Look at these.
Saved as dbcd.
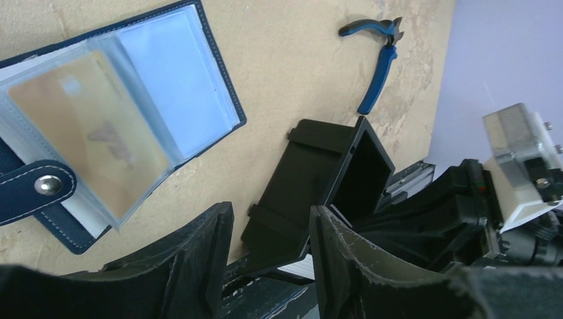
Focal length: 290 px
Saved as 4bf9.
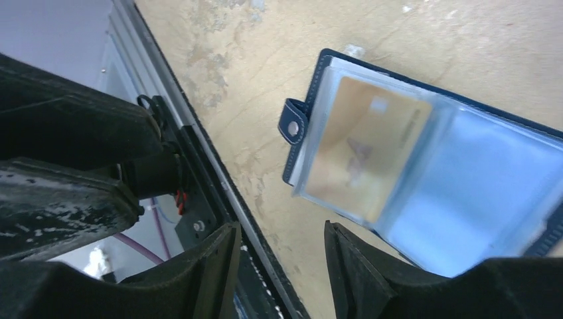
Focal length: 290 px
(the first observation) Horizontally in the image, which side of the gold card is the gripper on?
right

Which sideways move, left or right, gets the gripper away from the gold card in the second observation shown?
left

